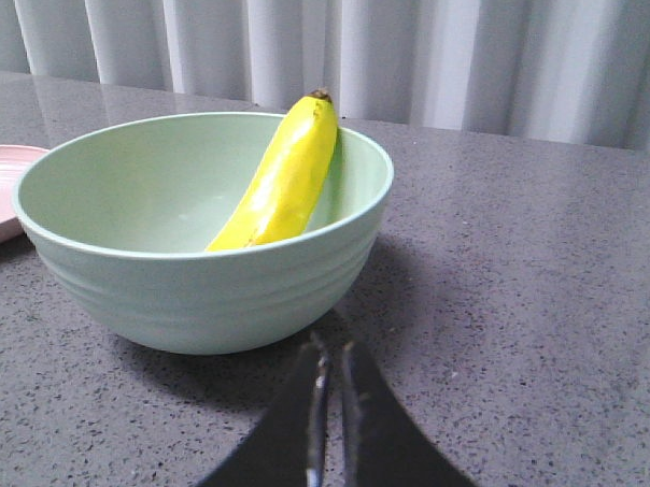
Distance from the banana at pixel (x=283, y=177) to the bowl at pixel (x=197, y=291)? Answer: 12.1 cm
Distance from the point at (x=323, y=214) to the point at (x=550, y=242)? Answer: 18.3 cm
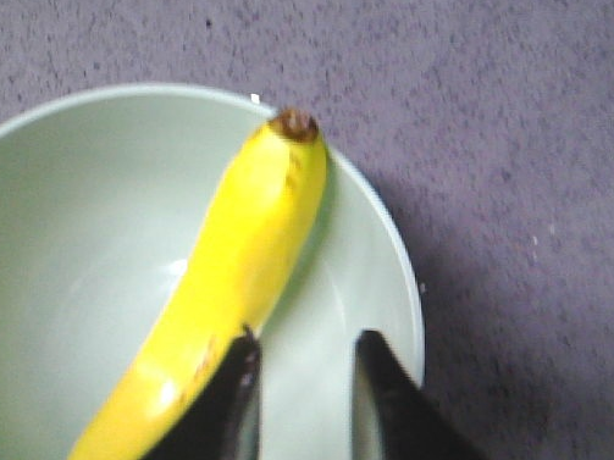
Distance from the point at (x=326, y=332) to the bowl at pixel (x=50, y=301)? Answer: 12.7 cm
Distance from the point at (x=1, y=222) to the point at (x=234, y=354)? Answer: 18.9 cm
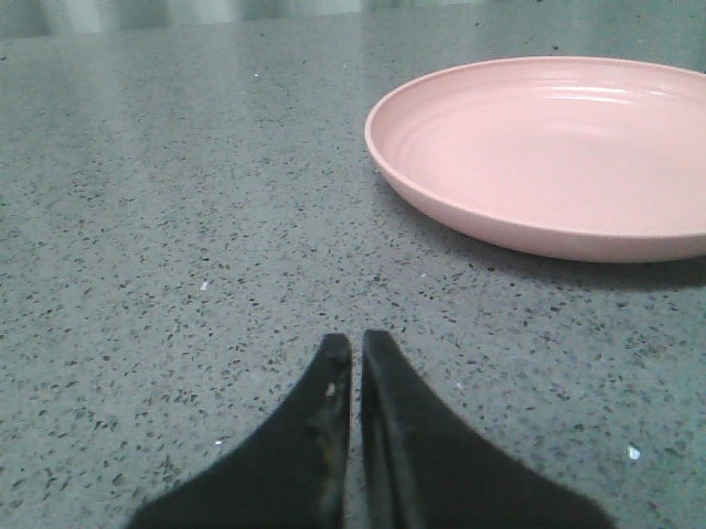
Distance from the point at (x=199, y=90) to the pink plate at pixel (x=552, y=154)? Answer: 26.7 cm
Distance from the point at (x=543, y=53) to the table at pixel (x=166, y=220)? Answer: 34.6 cm
